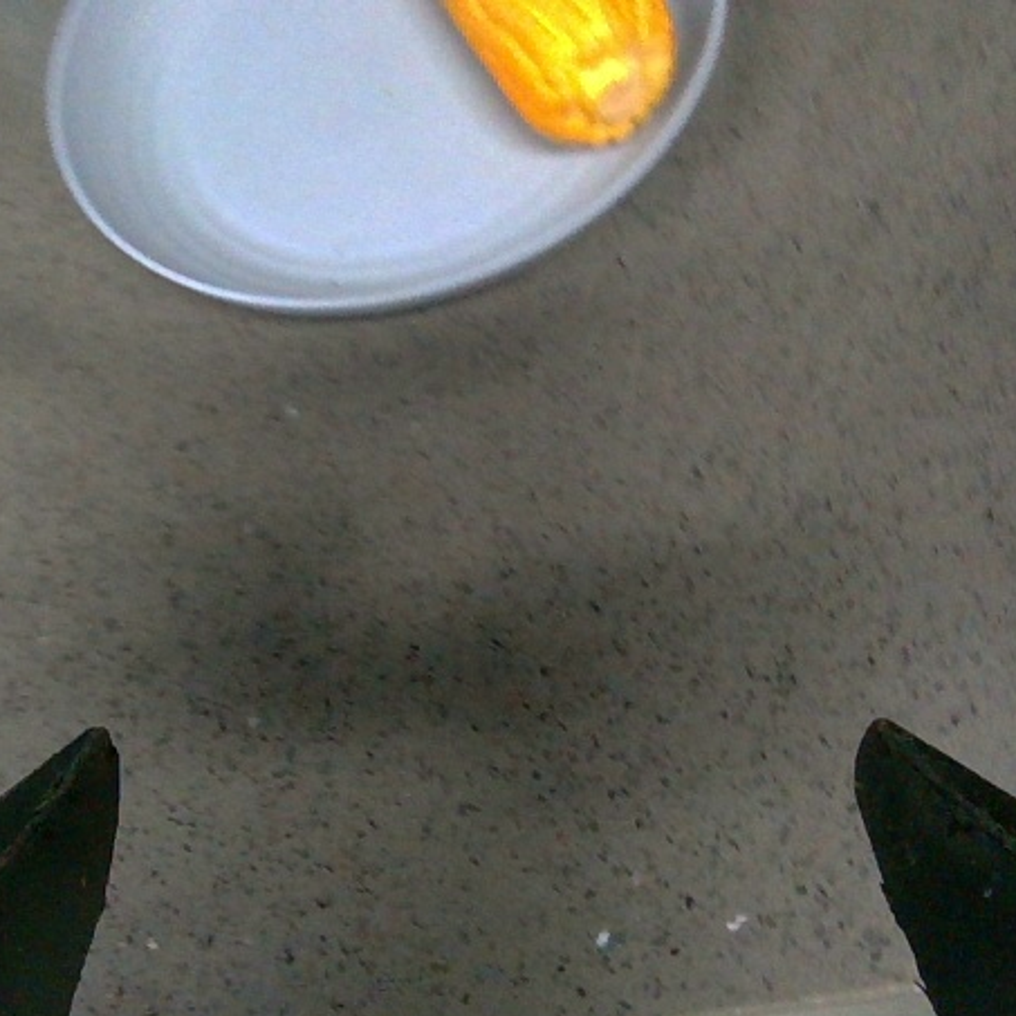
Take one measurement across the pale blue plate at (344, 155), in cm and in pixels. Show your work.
Real size ≈ 19.3 cm
Edges: (54, 158), (660, 158)
Size in the image = 660 - 54 = 606 px
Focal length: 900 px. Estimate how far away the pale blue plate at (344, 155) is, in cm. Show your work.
Depth = focal length * real size / size in the image = 900 * 19.3 / 606 = 28.7 cm
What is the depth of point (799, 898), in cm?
21.0
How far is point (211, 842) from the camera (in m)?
0.239
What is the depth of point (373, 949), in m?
0.224
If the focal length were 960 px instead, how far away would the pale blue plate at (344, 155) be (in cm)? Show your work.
Depth = focal length * real size / size in the image = 960 * 19.3 / 606 = 30.6 cm
